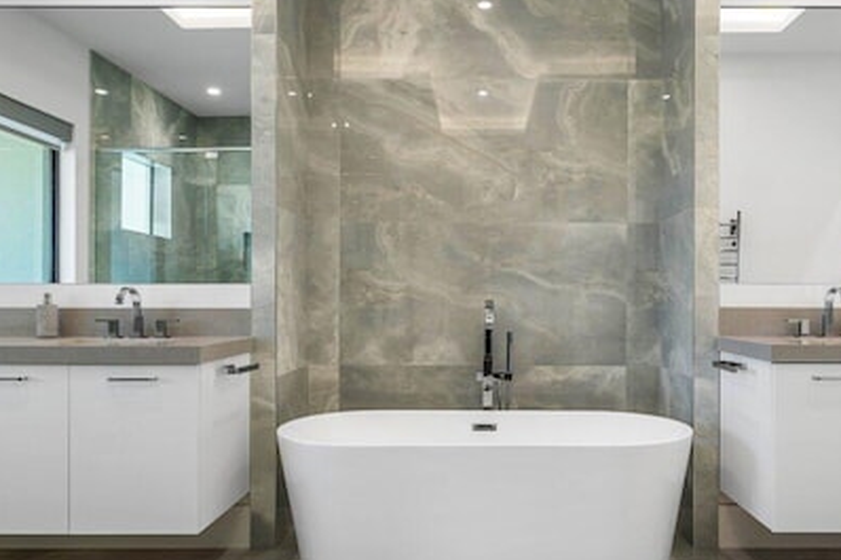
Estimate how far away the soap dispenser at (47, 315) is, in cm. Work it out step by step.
Edges: (46, 292), (47, 338)
Real size: about 19.3 cm
Apparent size = sqrt((47 - 46)^2 + (338 - 292)^2) = 46 px
Focal length: about 780 px
Depth = focal length * real size / apparent size = 780 * 19.3 / 46 = 327.3 cm
